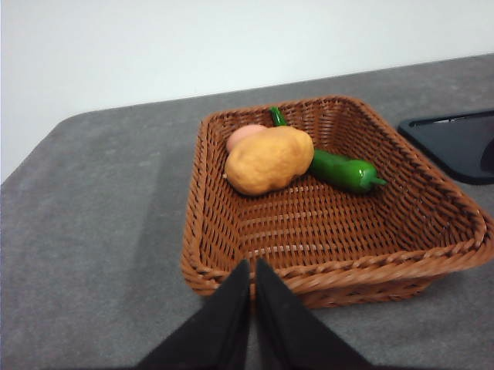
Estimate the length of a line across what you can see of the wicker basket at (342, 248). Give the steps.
Physical size ≈ 19.3 cm
Edges: (186, 216), (458, 188)
Size in the image = √((458 - 186)² + (216 - 188)²) = 273 px
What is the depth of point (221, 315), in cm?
8.4
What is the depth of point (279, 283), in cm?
10.2
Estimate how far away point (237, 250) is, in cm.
29.1
